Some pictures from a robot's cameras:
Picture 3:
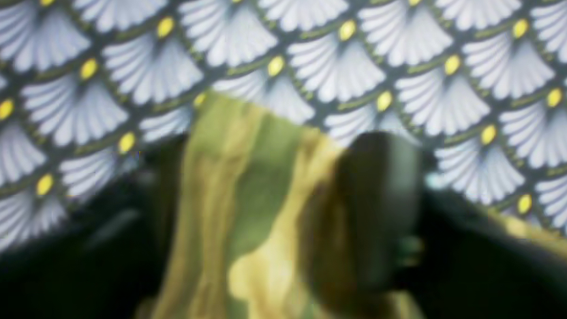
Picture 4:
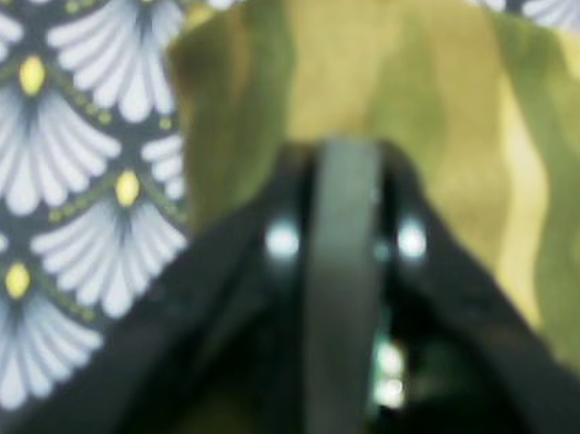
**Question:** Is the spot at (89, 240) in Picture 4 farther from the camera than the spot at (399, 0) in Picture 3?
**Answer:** yes

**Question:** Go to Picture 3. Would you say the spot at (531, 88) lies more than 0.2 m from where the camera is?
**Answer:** no

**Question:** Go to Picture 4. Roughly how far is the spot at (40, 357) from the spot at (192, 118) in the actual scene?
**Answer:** approximately 0.056 m

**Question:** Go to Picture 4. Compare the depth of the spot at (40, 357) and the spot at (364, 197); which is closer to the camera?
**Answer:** the spot at (364, 197)

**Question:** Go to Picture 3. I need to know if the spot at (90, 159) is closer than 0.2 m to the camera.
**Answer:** yes

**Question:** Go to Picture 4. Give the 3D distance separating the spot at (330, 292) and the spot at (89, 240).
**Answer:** approximately 0.067 m

